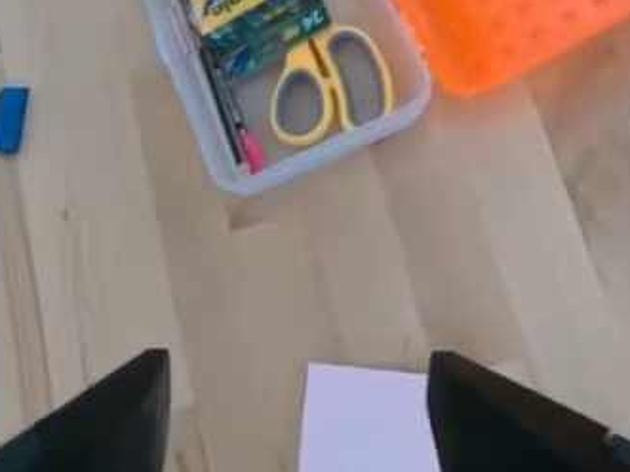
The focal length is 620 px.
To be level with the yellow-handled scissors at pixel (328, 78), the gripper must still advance twenty-nine centimetres.
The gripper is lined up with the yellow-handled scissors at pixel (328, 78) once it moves four centimetres right and three centimetres up.
